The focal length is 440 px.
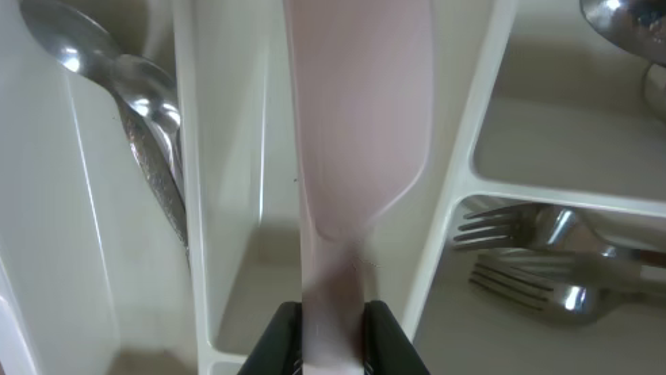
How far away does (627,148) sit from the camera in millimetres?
156

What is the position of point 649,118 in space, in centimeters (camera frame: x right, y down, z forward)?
(12.3, -2.7, 16.7)

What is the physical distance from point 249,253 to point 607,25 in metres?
0.174

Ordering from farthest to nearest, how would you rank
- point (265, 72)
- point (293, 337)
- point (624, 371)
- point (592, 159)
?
point (624, 371) → point (265, 72) → point (592, 159) → point (293, 337)

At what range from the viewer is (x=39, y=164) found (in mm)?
180

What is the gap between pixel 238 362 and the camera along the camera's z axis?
0.191m

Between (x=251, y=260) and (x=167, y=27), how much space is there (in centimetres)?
11.0

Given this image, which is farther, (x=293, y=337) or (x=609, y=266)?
(x=609, y=266)

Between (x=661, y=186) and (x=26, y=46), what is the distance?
0.231 m

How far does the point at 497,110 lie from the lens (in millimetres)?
162

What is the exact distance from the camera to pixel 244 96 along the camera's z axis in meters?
0.170

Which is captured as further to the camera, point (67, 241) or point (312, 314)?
point (67, 241)

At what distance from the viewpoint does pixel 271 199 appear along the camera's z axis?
0.203 m

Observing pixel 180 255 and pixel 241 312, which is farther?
pixel 180 255

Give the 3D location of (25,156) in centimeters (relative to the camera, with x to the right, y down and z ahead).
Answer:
(-12.1, -1.2, 17.2)

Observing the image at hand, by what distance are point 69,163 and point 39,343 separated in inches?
3.29

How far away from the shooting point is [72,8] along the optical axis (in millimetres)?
161

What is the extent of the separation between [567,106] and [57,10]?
19.6 centimetres

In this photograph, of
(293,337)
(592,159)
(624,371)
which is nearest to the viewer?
(293,337)

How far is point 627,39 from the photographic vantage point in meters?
0.150

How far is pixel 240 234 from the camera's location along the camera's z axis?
0.201 meters

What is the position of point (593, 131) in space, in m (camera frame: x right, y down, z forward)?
(0.097, -0.021, 0.160)

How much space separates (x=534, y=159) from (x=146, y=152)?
15.8cm
